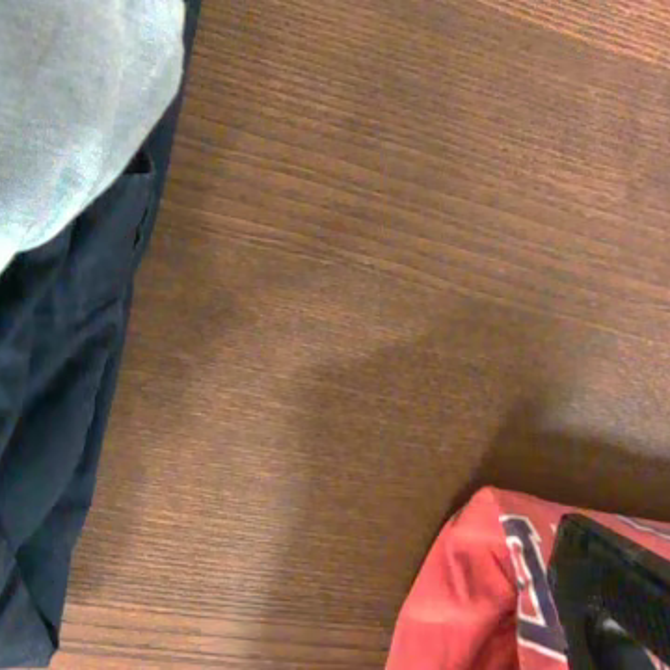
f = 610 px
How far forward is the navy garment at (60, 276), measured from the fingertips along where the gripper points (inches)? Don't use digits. Three inches.
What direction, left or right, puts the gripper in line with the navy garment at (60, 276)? Left.
